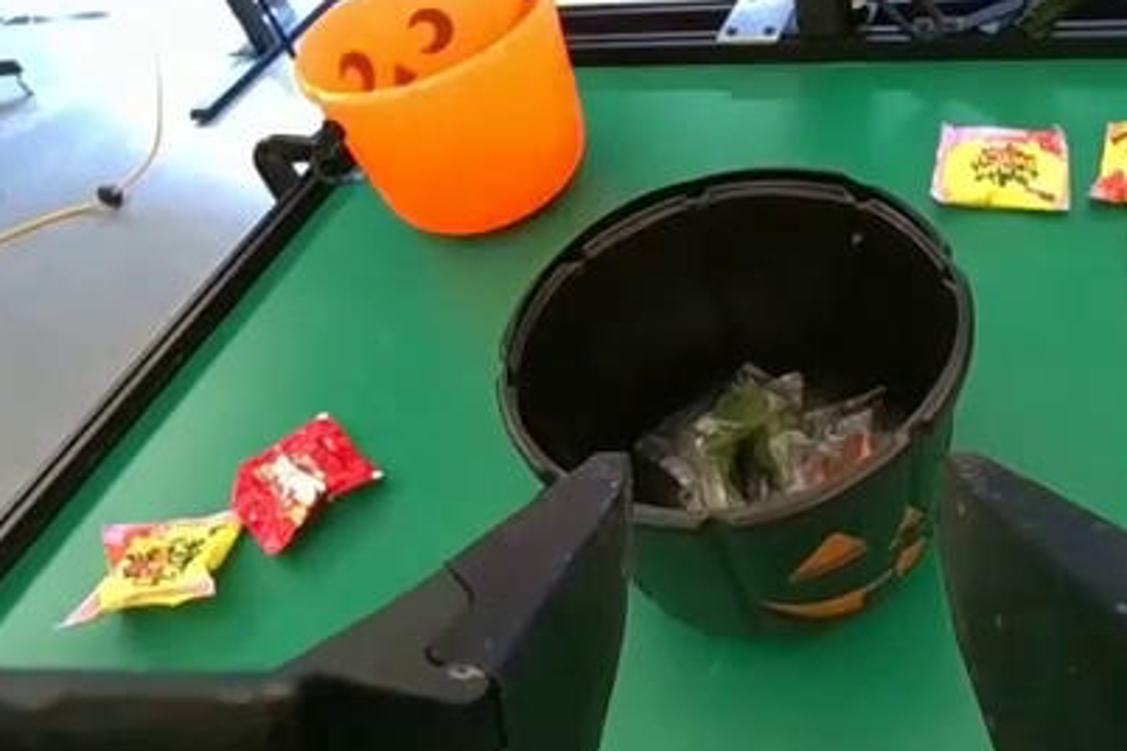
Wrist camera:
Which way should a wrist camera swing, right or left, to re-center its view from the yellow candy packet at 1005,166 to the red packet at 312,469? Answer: Left
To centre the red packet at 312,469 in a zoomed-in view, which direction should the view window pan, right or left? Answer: Left
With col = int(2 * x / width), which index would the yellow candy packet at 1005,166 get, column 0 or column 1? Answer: Column 1
